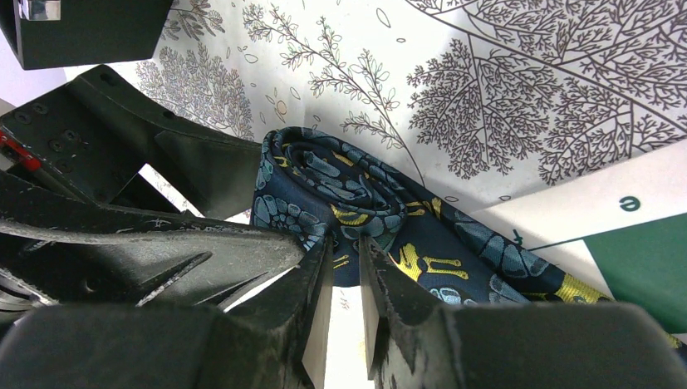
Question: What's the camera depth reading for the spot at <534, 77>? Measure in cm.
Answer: 11.1

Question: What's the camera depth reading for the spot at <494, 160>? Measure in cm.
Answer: 12.8

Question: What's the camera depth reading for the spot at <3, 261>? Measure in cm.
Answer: 11.8

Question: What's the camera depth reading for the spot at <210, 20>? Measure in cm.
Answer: 20.7

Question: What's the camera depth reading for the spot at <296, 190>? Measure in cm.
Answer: 14.1

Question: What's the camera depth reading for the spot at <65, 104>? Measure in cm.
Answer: 16.6

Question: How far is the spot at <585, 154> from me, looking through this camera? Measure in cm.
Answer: 10.9

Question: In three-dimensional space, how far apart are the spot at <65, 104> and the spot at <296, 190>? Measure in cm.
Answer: 12.0

